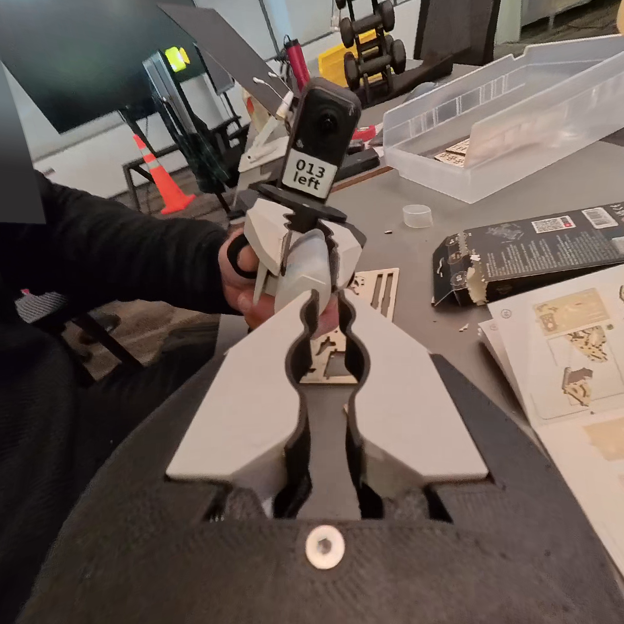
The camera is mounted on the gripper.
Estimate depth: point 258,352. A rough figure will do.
The depth is 4 in.
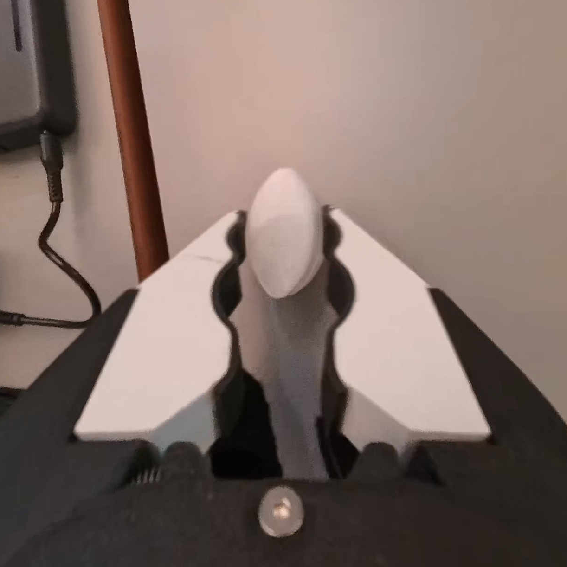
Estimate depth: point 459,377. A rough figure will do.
The depth is 3 in.
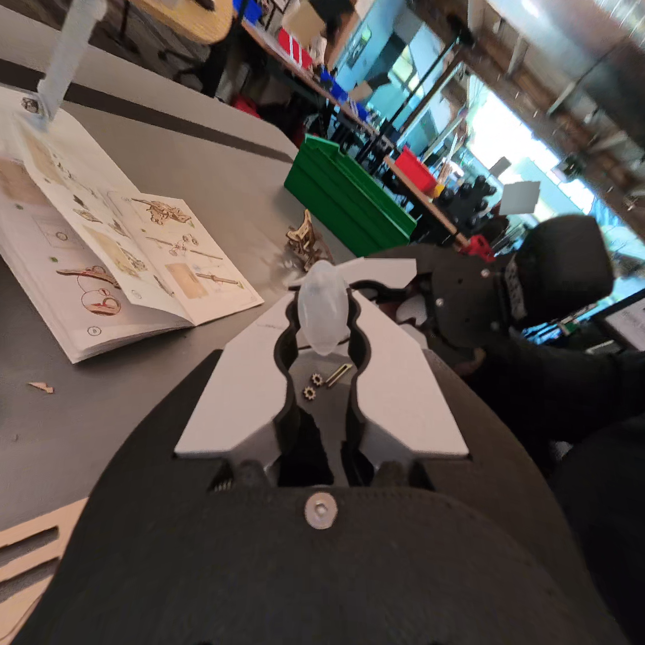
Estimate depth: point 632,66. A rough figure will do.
The depth is 106 in.
